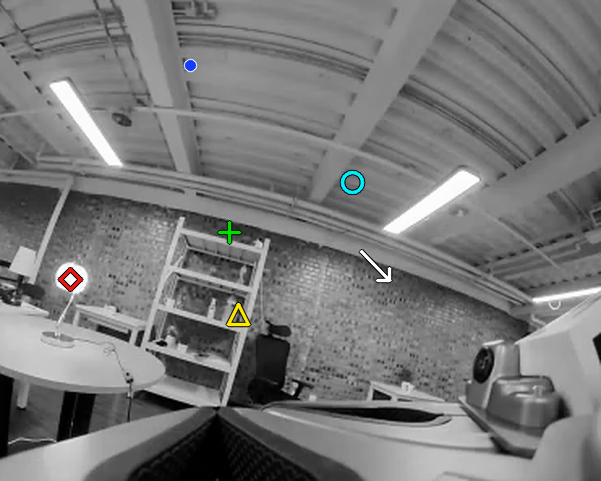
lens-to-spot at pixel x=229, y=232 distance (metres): 3.16
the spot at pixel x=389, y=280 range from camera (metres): 3.60
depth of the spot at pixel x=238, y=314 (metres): 2.81
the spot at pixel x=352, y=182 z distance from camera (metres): 3.14
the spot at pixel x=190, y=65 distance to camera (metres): 1.80
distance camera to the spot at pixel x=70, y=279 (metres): 0.65
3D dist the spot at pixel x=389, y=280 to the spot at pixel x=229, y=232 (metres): 2.35
